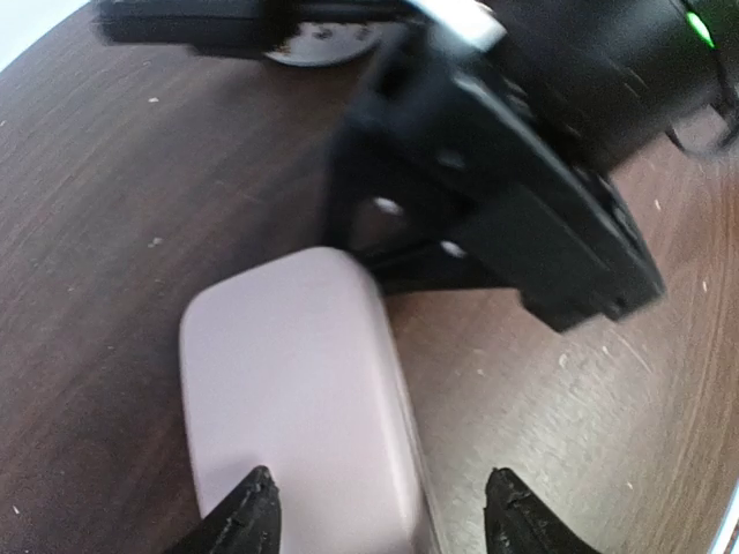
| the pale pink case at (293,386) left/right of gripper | Left. |
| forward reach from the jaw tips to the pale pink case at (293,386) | 2 centimetres. |
